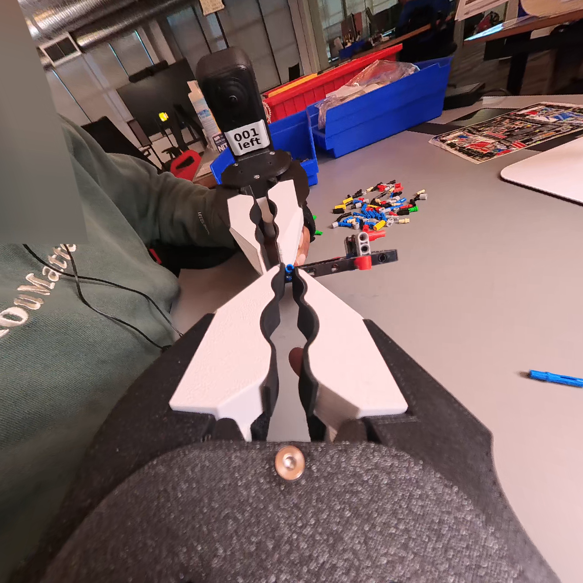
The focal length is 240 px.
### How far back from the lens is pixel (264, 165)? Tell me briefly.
Along the camera's viewing axis, pixel (264, 165) is 0.241 m out.

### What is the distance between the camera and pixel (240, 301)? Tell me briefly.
Pixel (240, 301) lies at roughly 0.102 m from the camera.

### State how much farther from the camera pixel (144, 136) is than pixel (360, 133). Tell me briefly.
Behind pixel (360, 133), at a greater camera distance, sits pixel (144, 136), by 2.611 m.

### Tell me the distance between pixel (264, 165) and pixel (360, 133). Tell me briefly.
The real-world distance between pixel (264, 165) and pixel (360, 133) is approximately 0.448 m.

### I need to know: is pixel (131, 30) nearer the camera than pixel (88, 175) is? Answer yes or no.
No.

